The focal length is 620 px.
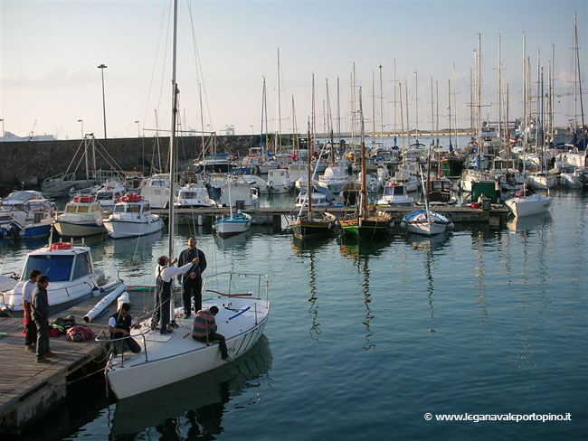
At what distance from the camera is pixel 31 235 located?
137 feet

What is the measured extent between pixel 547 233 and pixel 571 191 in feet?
89.2

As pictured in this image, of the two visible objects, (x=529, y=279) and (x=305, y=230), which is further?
(x=305, y=230)

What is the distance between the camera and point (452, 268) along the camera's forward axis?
29.8 meters

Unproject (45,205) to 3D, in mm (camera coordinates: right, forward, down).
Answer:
(-18710, 46844, -1125)

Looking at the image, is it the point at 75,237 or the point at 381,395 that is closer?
the point at 381,395

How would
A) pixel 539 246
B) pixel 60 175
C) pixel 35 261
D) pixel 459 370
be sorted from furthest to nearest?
pixel 60 175 → pixel 539 246 → pixel 35 261 → pixel 459 370

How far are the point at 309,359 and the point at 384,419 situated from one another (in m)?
4.19

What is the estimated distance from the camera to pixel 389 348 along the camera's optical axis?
1844 centimetres

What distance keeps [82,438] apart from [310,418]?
16.4ft

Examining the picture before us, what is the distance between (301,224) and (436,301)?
16092 millimetres

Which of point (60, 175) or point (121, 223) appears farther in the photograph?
point (60, 175)

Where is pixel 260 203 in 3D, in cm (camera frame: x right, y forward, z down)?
(-341, 6244, -168)

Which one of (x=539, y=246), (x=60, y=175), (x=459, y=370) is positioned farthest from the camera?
(x=60, y=175)

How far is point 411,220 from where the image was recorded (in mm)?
40219

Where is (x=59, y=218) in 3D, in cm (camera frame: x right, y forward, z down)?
(-1598, 4231, -15)

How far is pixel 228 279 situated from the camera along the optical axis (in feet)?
92.7

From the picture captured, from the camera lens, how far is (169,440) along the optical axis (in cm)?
1348

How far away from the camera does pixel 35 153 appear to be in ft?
261

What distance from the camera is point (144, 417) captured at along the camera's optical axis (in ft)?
46.8

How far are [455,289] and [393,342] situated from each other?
301 inches

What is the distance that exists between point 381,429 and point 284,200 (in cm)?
5160

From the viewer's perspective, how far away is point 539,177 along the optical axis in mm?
64125
